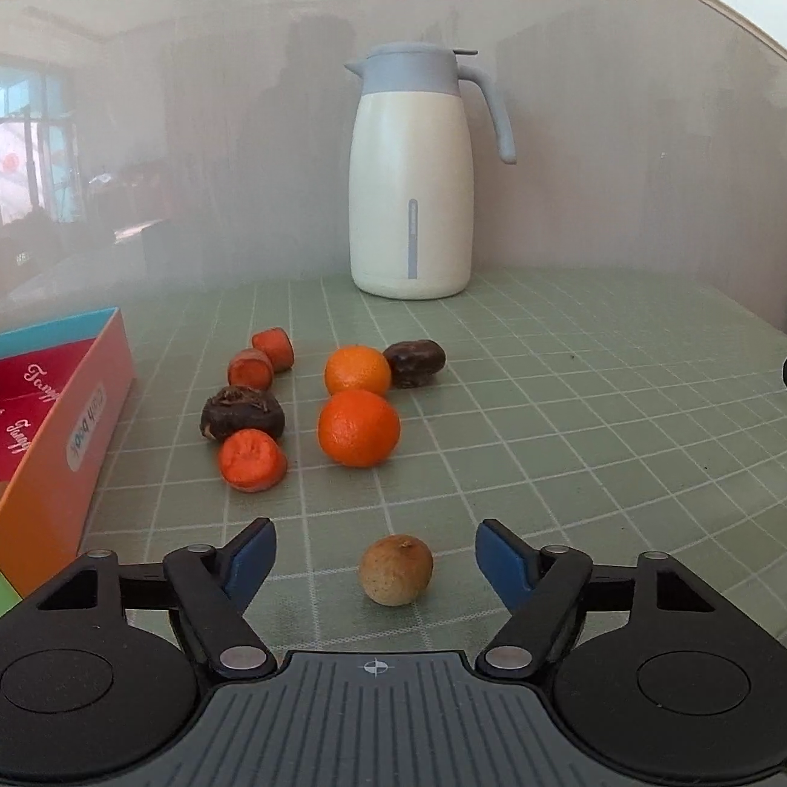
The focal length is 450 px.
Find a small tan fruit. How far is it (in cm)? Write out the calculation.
Pixel: (396, 570)
Opposite edges: (358, 570), (433, 570)
Span in pixels = 433 - 358 = 75 px
Real span ≈ 2.6 cm
Depth = focal length × real span / span in pixels = 450 × 2.6 / 75 = 15.6 cm
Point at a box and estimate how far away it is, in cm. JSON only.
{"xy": [74, 424], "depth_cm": 19.2}
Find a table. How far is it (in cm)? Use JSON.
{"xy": [589, 424], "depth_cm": 25.6}
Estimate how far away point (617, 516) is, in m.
0.191
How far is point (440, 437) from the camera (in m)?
0.249
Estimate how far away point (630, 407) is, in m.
0.272
